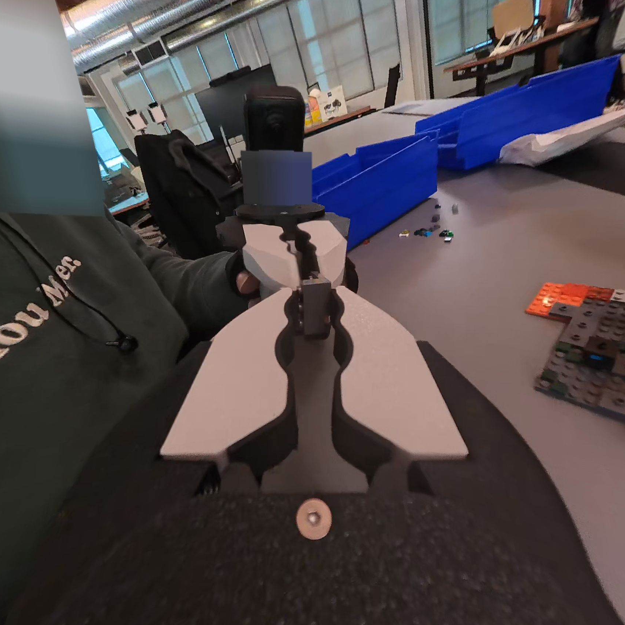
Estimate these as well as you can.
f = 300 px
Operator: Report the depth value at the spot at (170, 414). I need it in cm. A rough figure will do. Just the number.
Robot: 7
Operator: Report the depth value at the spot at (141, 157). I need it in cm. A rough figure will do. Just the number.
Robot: 118
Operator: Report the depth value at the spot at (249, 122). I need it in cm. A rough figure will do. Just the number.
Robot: 21
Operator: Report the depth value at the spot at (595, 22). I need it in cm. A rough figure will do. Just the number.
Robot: 231
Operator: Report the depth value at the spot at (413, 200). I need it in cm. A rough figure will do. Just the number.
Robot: 52
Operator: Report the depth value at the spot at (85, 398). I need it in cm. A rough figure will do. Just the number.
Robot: 22
